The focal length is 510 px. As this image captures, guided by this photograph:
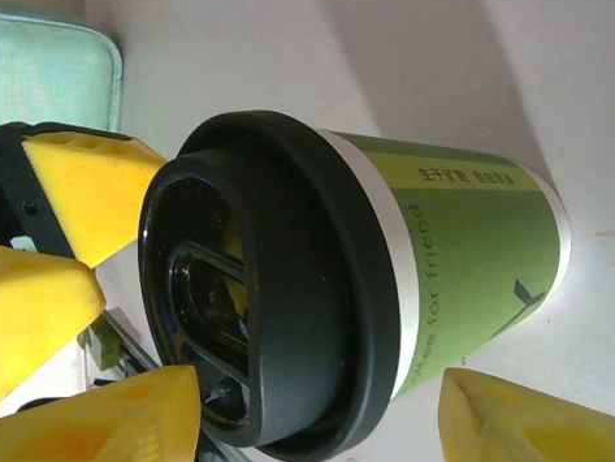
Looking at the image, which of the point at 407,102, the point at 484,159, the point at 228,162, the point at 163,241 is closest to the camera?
the point at 228,162

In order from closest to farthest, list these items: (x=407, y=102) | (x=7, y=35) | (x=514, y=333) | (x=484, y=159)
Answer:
(x=484, y=159) < (x=514, y=333) < (x=407, y=102) < (x=7, y=35)

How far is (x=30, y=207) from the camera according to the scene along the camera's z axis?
0.673 feet

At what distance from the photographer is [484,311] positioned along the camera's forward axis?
136 millimetres

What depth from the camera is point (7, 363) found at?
118 mm

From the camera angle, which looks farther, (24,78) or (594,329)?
(24,78)

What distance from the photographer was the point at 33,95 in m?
0.479

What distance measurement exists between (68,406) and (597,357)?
167 mm

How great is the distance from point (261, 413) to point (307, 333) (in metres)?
0.019

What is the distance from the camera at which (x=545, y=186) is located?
6.95 inches

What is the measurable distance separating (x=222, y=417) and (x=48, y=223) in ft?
0.405

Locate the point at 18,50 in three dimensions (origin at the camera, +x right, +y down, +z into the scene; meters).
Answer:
(-0.261, -0.164, 0.454)

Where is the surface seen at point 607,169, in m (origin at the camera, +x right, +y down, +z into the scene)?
(0.098, -0.020, 0.164)

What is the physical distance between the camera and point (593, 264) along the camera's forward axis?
0.563ft

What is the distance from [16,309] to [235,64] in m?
0.264

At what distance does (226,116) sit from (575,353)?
0.480 ft

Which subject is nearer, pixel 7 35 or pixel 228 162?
pixel 228 162

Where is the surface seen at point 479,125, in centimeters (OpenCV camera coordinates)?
(6.8, -4.2, 20.1)

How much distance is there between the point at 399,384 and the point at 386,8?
0.180m

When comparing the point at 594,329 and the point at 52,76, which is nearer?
the point at 594,329

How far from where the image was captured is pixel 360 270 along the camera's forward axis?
10.0 centimetres

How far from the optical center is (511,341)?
7.88 inches

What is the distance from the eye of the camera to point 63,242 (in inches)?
8.11
